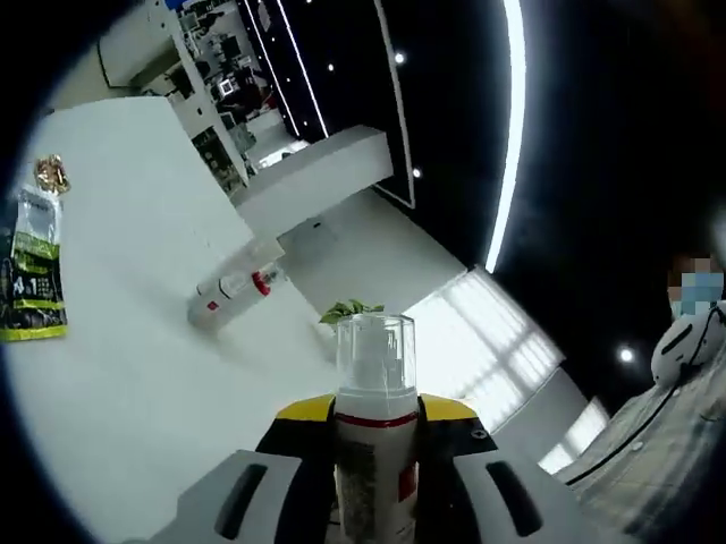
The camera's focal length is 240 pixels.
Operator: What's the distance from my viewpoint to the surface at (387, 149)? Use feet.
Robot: 9.2 feet.
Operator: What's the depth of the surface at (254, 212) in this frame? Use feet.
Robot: 8.1 feet.
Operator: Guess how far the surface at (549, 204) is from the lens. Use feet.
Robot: 5.7 feet.
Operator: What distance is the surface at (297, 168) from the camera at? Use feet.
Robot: 8.1 feet.
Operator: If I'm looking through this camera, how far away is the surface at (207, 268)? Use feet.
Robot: 1.4 feet.
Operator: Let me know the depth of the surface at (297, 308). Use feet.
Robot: 3.9 feet.
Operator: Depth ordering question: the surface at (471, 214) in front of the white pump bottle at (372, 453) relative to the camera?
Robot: No.
